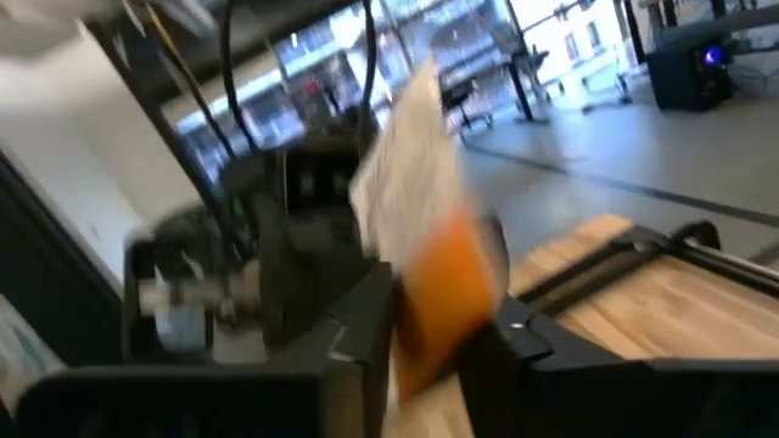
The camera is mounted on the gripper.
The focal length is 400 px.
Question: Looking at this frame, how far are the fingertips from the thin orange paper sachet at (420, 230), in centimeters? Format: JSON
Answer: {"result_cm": 3.0}

